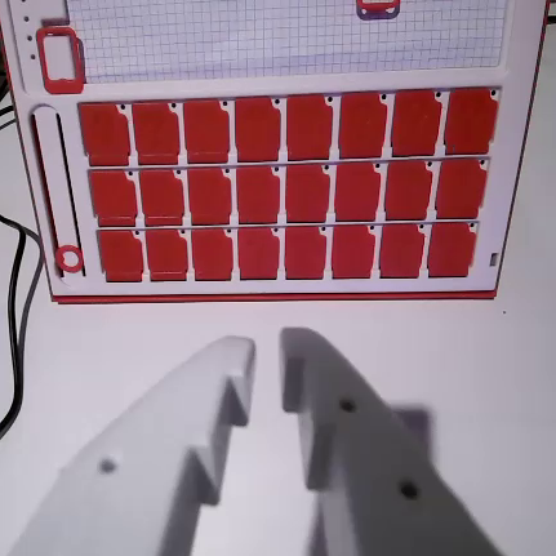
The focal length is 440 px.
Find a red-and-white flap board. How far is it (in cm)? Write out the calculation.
Location: (270, 148)
Opposite edges: (25, 150), (521, 150)
Size in the image = 521 - 25 = 496 px
Real size ~ 30.4 cm
Depth = focal length * real size / size in the image = 440 * 30.4 / 496 = 27.0 cm
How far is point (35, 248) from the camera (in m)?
0.352
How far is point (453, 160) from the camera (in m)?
0.273
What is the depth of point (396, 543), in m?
0.053
